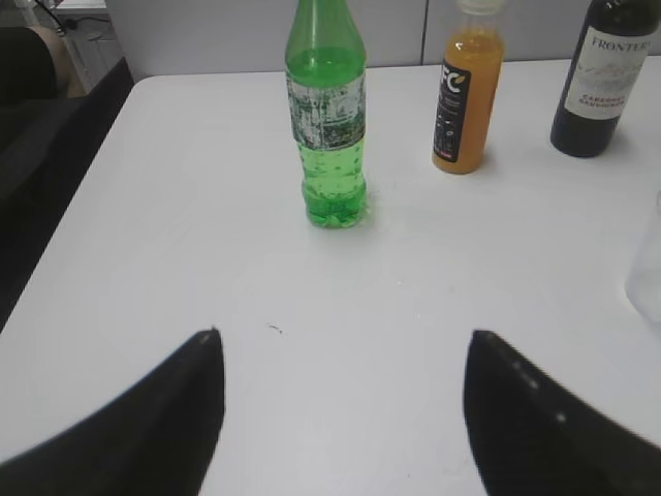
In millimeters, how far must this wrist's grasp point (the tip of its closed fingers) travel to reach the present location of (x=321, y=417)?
228

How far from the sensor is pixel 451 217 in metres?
0.461

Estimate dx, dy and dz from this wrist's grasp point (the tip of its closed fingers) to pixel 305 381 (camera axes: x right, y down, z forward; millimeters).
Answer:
(-22, 69, 229)

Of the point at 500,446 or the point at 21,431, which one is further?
the point at 21,431

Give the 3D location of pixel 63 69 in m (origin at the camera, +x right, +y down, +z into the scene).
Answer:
(-0.419, -0.254, 0.792)

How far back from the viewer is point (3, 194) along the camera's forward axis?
0.526 metres

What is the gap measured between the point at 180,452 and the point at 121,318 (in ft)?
1.075

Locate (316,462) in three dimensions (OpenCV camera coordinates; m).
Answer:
(-0.011, 0.139, 0.311)

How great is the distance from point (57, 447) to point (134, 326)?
1.095ft

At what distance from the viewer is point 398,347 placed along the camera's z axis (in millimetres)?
366

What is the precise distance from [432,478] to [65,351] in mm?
267

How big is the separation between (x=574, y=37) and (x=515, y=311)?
43.9 centimetres

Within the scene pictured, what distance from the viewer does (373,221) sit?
45.8cm

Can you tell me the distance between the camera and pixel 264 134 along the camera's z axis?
55.8 centimetres

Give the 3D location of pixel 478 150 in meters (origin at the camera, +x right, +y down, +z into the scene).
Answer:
(0.138, -0.080, 0.484)

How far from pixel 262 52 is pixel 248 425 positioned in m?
0.483

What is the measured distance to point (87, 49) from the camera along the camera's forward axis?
36.98 inches

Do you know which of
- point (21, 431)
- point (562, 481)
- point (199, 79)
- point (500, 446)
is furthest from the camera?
point (199, 79)

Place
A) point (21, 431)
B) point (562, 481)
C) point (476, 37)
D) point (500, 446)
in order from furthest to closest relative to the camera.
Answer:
point (476, 37) → point (21, 431) → point (500, 446) → point (562, 481)

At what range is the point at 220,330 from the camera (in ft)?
1.244

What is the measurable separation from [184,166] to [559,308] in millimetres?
371

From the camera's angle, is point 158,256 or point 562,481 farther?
point 158,256

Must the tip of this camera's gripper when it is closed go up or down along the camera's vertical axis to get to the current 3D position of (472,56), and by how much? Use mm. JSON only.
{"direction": "up", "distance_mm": 175}

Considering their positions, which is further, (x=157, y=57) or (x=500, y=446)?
(x=157, y=57)

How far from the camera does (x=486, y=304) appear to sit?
15.43 inches

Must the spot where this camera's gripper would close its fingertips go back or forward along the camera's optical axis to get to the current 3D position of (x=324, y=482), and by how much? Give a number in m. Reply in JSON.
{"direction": "forward", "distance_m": 0.184}

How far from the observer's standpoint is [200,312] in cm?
39.1
